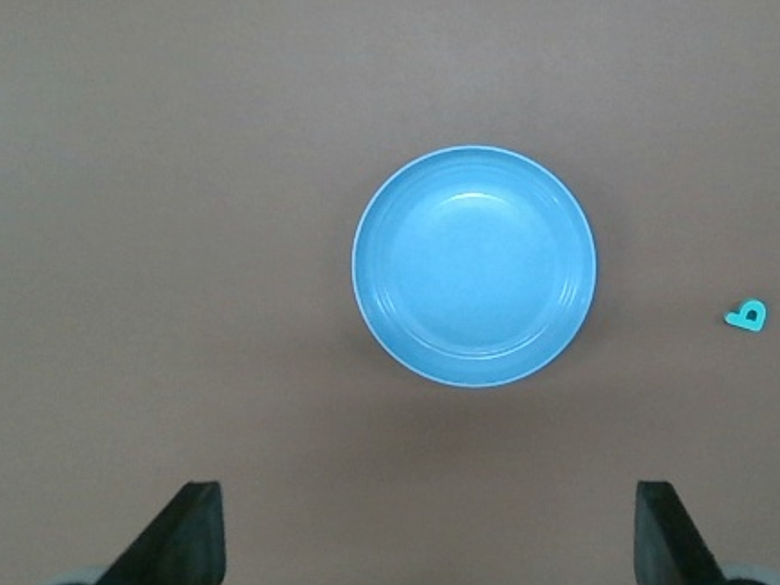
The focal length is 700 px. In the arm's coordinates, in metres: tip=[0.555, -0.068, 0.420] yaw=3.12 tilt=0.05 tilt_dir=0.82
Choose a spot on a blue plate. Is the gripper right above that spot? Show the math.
Blue plate: pixel (475, 260)
Spot straight below the gripper: (478, 246)
Gap right in the image ≈ -0.002 m
Gap up in the image ≈ -0.012 m
Image right, in the arm's axes = (cos(yaw), sin(yaw)) = (cos(3.12), sin(3.12)) = (-1.000, 0.022)
Image up, in the arm's axes = (-sin(yaw), cos(yaw)) = (-0.022, -1.000)
Move = gap right × image right + gap up × image up = -0.002 × (-1.000, 0.022) + (-0.012) × (-0.022, -1.000) = (0.002, 0.012) m
Goal = tip + move = (0.555, -0.068) + (0.002, 0.012) = (0.557, -0.056) m
Distance to move = √(0.002² + 0.012²) = 0.012 m
Lined up (within 0.02 m)? 0.012 < 0.02, so yes
